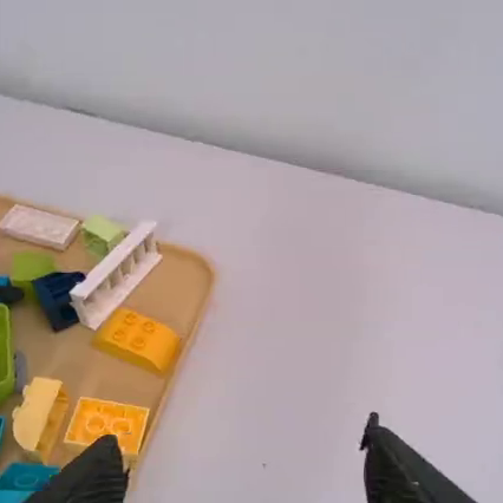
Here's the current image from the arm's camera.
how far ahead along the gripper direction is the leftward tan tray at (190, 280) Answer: That'd be 11.9 in.
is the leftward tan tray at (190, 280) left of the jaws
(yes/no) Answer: Yes.
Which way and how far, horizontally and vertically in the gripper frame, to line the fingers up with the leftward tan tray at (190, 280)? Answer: You'd move 1.8 in left and 4.0 in down.
